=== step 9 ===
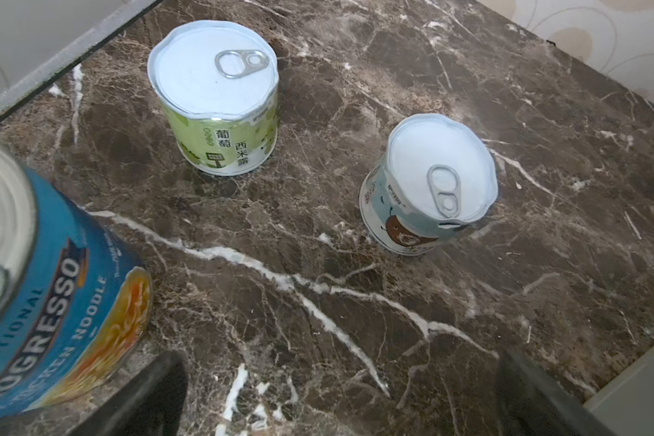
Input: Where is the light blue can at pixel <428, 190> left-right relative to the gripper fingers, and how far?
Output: Right: 2 inches
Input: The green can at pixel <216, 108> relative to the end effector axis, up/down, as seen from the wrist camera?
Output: Up: 2 inches
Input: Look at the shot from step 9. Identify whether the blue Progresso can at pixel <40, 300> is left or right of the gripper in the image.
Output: Left
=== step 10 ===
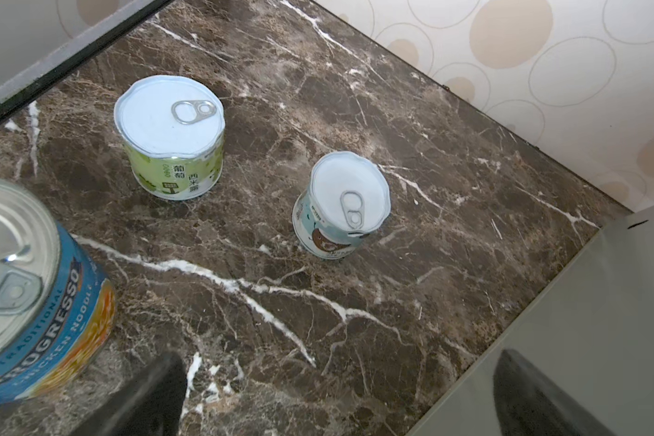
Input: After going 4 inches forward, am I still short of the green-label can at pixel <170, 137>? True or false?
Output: True
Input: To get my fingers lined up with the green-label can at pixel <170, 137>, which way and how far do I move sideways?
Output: Left: 5 inches
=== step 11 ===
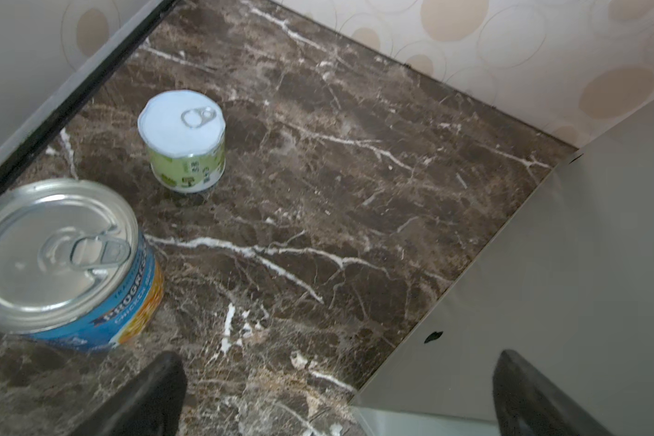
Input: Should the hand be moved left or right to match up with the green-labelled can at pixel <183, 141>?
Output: Left
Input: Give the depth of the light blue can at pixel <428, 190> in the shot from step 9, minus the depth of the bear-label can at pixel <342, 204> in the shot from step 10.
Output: -3 inches
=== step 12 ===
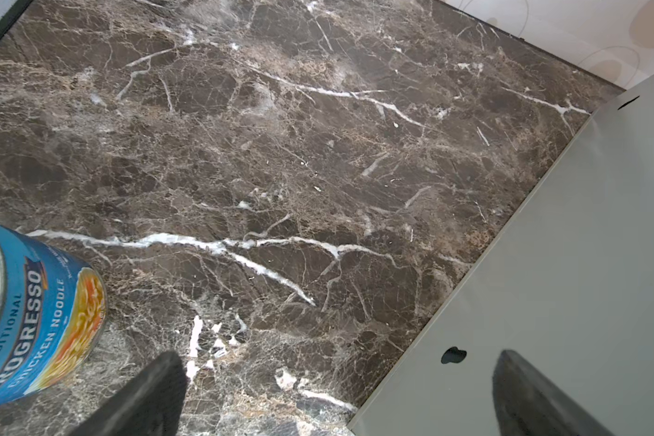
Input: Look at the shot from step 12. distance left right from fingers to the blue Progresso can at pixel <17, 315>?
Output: Left: 5 inches
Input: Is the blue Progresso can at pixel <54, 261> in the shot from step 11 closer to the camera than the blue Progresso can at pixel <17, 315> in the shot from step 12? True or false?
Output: False
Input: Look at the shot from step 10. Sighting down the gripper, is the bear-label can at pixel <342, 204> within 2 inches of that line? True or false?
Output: True
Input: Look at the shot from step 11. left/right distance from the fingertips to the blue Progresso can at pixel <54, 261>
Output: Left: 6 inches
